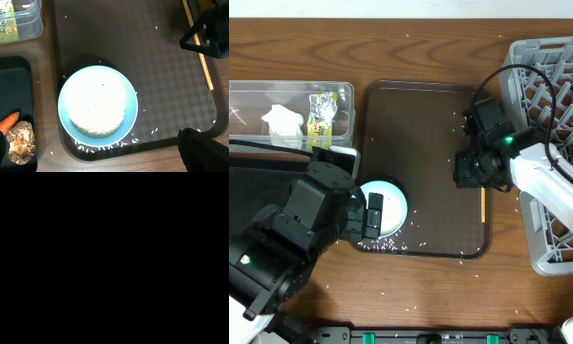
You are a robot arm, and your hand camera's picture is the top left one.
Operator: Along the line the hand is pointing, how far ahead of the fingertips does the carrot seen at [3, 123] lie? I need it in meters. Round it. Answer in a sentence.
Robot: Along the tool axis, the carrot seen at [3, 123] sits beyond the tool tip by 0.15 m.
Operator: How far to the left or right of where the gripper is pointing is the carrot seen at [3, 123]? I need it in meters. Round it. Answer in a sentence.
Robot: The left/right gap between the gripper fingers and the carrot seen at [3, 123] measures 0.14 m left.
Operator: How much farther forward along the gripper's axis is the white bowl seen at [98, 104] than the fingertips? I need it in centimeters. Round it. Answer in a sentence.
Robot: The remaining forward travel before the fingers are even with the white bowl seen at [98, 104] is 18 cm.
